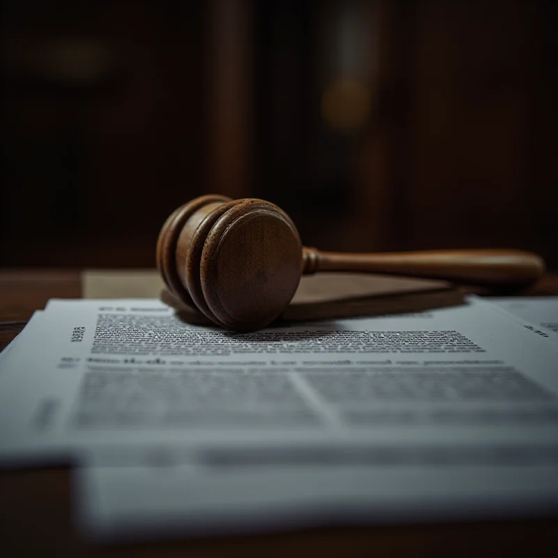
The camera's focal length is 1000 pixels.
From the camera, how far is the gavel handle, in cm? Answer in a sentence.
Answer: The estimated depth of the gavel handle from the camera is 66.5 cm.
Now find how far point <407, 430> is from the gavel handle seen at <436, 265>. (Unit: cm) Answer in a sentence.
Answer: A straight line from the gavel handle seen at <436, 265> to point <407, 430> would be 26.6 cm long.
Compute the depth of point <376, 408> in camera coordinates. (Unit: cm) Answer in a sentence.
Answer: The camera is separated from point <376, 408> by 43.4 cm.
Estimate, in the real 3D scene, the distance from point <376, 408> to point <408, 451>. (Unit: cm) Answer in a sentence.
Answer: In the real scene, point <376, 408> and point <408, 451> are separated by 3.7 cm, point to point.
i need the depth for point <407, 430>
(Unit: cm) Answer in a sentence.
Answer: The distance between the lens and point <407, 430> is 41.4 cm.
Report the depth value at point <408, 451>. (Unit: cm) Answer in a sentence.
Answer: The distance between the camera and point <408, 451> comes out to 40.1 cm.
i need the depth for point <462, 398>
(Unit: cm) Answer in a sentence.
Answer: Judging by eye, point <462, 398> is 44.6 cm from the camera.
